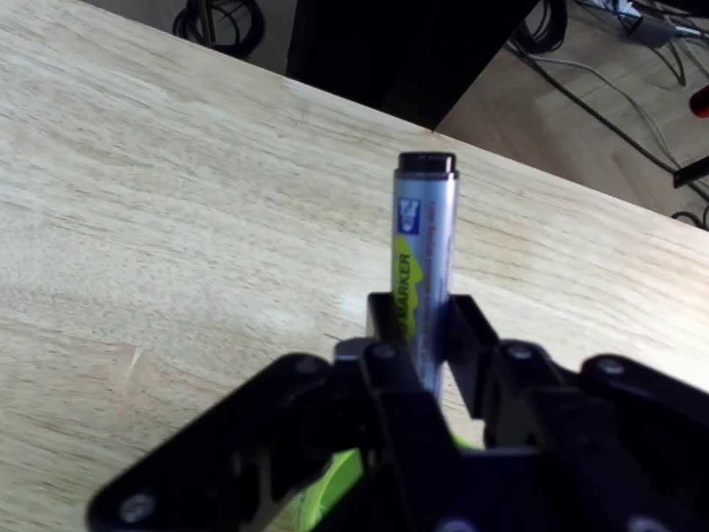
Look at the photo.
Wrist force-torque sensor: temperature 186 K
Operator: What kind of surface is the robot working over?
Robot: It is working over a light wooden tabletop with visible grain.
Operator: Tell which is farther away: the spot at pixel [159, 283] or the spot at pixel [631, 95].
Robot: the spot at pixel [631, 95]
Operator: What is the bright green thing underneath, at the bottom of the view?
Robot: The black gripper
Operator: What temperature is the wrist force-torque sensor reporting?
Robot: 186 K
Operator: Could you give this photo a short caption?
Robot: Gripper holding a marker above a table
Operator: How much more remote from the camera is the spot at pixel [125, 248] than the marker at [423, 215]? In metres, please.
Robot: about 0.149 m
